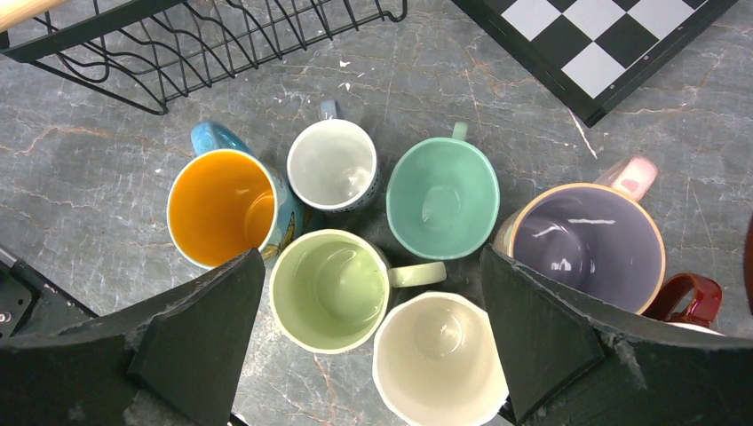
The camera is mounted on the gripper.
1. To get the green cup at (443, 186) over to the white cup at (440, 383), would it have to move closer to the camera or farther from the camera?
closer
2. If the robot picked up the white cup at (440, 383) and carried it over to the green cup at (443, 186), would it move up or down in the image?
up
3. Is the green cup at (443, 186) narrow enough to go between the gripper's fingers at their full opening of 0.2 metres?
yes
